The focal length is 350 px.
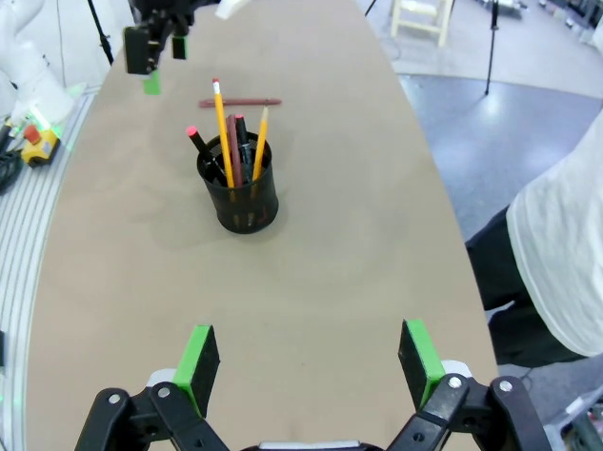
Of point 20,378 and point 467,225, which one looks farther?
point 467,225

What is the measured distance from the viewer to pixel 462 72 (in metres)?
2.136

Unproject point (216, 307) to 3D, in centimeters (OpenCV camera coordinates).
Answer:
(-9.8, 9.5, 38.4)

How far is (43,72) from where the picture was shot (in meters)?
0.635

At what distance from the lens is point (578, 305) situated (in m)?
0.389

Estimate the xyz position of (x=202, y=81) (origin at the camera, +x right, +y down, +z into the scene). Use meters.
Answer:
(-0.186, -0.273, 0.597)

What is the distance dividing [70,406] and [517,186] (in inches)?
80.25

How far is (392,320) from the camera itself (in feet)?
1.226

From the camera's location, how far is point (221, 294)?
39.3 centimetres

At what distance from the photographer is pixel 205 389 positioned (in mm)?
112

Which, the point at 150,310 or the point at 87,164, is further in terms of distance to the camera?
the point at 87,164

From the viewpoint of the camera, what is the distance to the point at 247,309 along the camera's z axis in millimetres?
383

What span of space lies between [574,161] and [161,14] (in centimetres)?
58.4

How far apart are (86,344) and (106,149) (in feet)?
1.079

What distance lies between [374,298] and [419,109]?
1833mm

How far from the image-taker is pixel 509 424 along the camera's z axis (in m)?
0.069

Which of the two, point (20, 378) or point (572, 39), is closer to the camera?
point (20, 378)

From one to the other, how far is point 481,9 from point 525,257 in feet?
11.867

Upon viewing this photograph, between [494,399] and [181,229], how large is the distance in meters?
0.419

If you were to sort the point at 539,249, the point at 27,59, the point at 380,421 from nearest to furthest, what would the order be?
the point at 380,421 → the point at 539,249 → the point at 27,59

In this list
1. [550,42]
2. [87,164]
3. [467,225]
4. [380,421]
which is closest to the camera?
[380,421]

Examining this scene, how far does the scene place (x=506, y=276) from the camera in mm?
592

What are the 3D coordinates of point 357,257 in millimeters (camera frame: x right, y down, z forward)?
(68, 39, 414)
